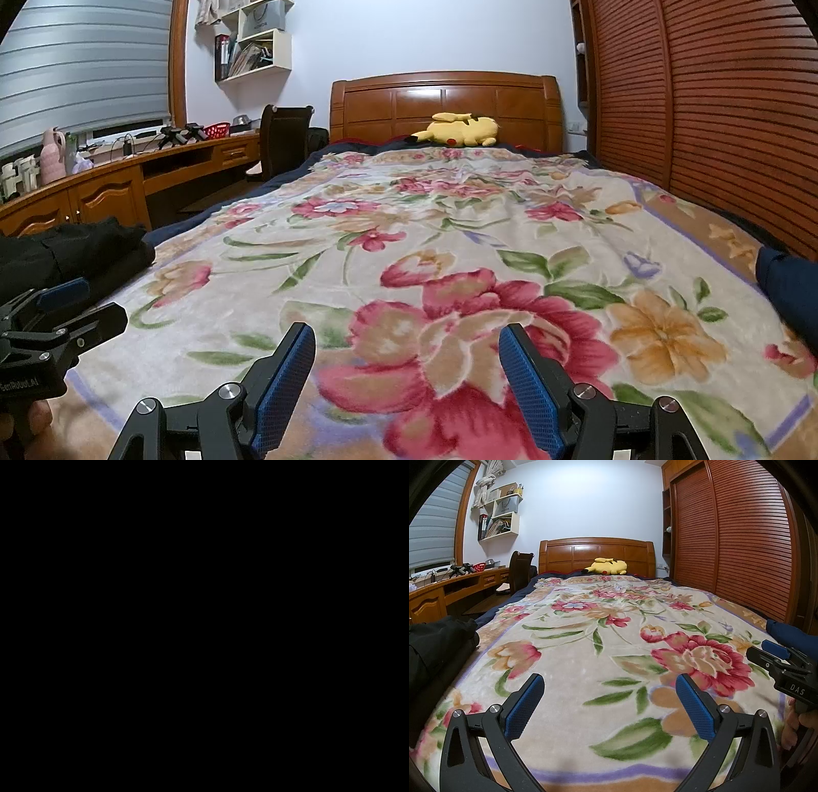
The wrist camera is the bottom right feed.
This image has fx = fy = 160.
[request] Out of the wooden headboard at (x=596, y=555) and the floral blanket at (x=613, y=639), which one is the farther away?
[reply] the wooden headboard
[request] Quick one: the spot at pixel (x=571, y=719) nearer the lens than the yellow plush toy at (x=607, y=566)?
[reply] yes
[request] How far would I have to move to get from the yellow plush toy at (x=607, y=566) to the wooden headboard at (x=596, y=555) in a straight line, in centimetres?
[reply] approx. 26.3 cm
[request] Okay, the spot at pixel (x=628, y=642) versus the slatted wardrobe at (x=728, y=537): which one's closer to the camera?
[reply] the spot at pixel (x=628, y=642)
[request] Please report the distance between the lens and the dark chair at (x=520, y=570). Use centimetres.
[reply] approx. 112.7 cm
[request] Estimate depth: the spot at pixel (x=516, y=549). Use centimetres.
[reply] approx. 156.7 cm
